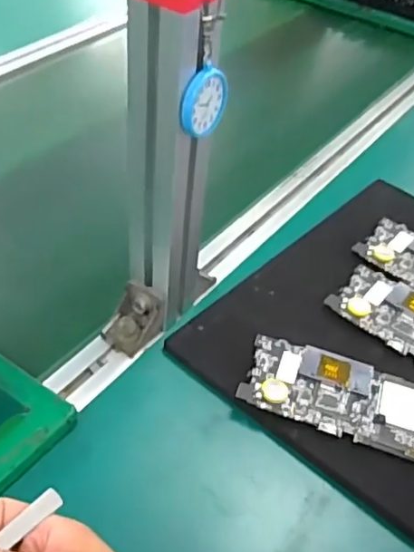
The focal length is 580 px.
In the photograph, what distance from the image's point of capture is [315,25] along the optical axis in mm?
1046

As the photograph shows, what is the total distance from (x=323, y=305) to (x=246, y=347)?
0.089 m

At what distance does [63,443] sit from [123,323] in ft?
0.366

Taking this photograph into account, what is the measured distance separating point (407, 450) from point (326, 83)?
2.599ft

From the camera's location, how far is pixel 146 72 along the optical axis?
366 mm

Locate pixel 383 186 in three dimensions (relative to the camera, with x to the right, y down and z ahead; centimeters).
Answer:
(19.5, -9.4, 67.5)

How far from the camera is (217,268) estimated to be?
0.559m

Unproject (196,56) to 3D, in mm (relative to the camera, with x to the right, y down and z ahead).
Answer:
(-7, -123, 358)

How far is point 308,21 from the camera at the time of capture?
1.048 meters

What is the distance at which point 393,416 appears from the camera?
17.19 inches

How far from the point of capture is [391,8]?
1000mm

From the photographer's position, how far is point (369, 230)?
59.6 centimetres

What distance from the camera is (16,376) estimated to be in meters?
0.428

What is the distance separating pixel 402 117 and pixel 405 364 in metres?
0.416

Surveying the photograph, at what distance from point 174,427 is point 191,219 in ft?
0.514

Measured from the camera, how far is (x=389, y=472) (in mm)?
407

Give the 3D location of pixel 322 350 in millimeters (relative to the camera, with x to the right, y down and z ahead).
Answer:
(93, 63, 471)

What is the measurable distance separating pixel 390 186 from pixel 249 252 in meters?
0.204

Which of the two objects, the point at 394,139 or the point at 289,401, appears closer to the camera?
the point at 289,401
